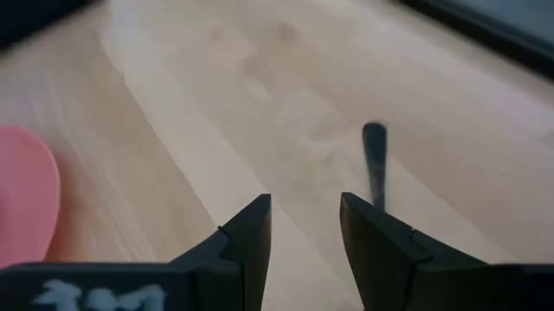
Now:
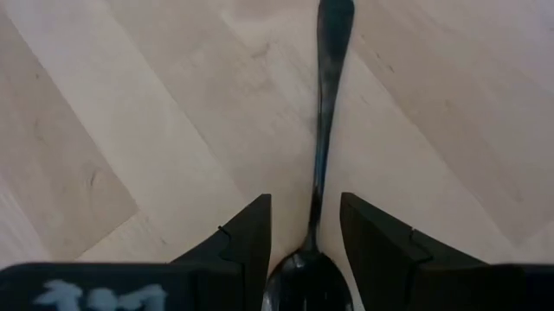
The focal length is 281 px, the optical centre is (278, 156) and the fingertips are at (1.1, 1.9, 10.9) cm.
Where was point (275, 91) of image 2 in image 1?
[340, 185]
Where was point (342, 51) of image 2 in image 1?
[382, 156]
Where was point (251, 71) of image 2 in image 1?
[322, 172]
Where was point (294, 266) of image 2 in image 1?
out of view
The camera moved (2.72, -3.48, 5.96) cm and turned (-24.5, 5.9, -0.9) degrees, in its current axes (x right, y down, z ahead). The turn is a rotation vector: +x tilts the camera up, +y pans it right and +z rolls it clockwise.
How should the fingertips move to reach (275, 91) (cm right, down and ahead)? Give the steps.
Match in image 1: (340, 185)
Lens distortion: small
With the camera's turn undone = (340, 185) rotated by (24.5, -5.9, 0.9) degrees = (313, 63)
Shift in x = 313 − 275 = 38 px
Pixels from centre = 313 − 278 = 35 px
Depth = (focal length × move right − pixels from centre × move ahead) / shift = (281 × 2.72 − 35 × 5.96) / 38 = (764.32 − 208.6) / 38 = 555.72 / 38 = 14.6 cm
Right of the camera = (x − centre x) × depth / focal length = (275 − 278) × 14.6 / 281 = -0.2 cm
Down from the camera = (y − centre y) × depth / focal length = (91 − 156) × 14.6 / 281 = -3.4 cm
From the fingertips = (right, down, depth) − fingertips = (-0.2, -3.4, 14.6) − (1.1, 1.9, 10.9) = (-1.3, -5.3, 3.7) cm
Is that point where the fingertips would close? no
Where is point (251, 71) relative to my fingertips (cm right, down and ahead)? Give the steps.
Match in image 1: (322, 172)
Lens distortion: small
With the camera's turn undone = (322, 172) rotated by (24.5, -5.9, 0.9) degrees = (295, 48)
Shift in x = 295 − 251 = 44 px
Pixels from centre = 295 − 278 = 17 px
Depth = (focal length × move right − pixels from centre × move ahead) / shift = (281 × 2.72 − 17 × 5.96) / 44 = (764.32 − 101.32) / 44 = 663 / 44 = 15.1 cm
Right of the camera = (x − centre x) × depth / focal length = (251 − 278) × 15.1 / 281 = -1.5 cm
Down from the camera = (y − centre y) × depth / focal length = (71 − 156) × 15.1 / 281 = -4.6 cm
From the fingertips = (right, down, depth) − fingertips = (-1.5, -4.6, 15.1) − (1.1, 1.9, 10.9) = (-2.6, -6.5, 4.2) cm
Is that point where the fingertips would close? no
